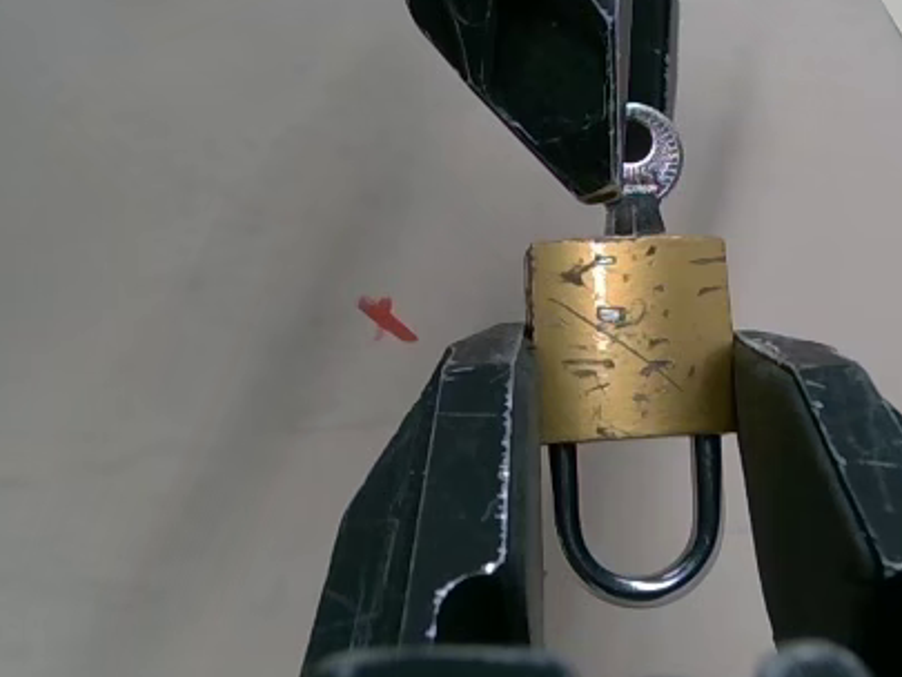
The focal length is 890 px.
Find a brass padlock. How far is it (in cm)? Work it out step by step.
Location: (631, 315)
Opposite edges: (624, 239), (636, 437)
Apparent span = √((636 − 624)² + (437 − 239)²) = 198 px
Physical span ≈ 2.1 cm
Depth = focal length × physical span / apparent span = 890 × 2.1 / 198 = 9.4 cm
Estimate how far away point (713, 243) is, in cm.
10.0
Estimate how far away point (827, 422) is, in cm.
7.6
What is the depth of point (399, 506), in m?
0.07
